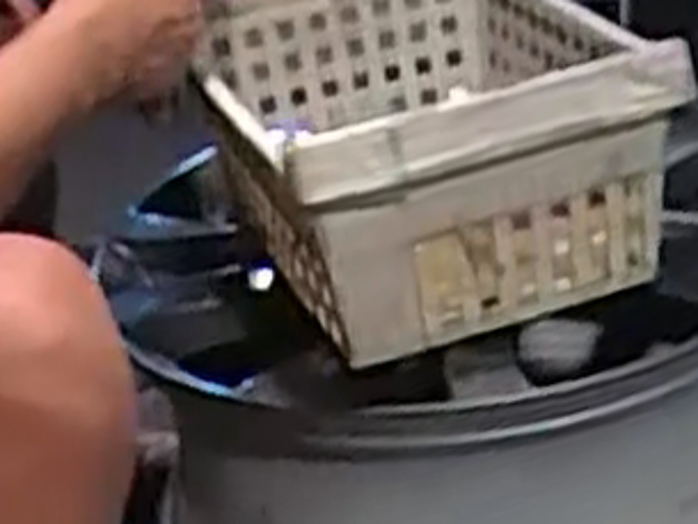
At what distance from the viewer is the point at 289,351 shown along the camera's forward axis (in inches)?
40.82

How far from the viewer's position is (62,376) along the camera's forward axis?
2.460 ft

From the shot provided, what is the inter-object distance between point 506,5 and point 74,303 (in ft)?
1.794

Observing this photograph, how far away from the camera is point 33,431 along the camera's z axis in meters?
0.714

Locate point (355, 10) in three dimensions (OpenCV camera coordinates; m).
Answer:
(0.006, -0.190, 1.218)

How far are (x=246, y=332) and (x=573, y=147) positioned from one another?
29.3 cm

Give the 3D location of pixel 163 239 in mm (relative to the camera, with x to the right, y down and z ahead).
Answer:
(-137, -16, 1186)

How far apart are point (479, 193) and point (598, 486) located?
0.689 feet

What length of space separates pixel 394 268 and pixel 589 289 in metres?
0.136

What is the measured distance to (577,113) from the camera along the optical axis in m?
0.902

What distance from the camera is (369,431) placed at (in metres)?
0.939

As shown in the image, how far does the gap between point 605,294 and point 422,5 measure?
1.089 ft

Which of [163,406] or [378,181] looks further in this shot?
[163,406]

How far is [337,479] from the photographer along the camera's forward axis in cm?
100.0

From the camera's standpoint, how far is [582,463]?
38.25 inches

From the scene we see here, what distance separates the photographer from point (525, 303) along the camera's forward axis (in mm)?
976

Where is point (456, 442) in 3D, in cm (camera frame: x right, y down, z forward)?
(6.5, 10.9, 94.8)

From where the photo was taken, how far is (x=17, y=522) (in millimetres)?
757

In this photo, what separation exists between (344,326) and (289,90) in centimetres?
30.3
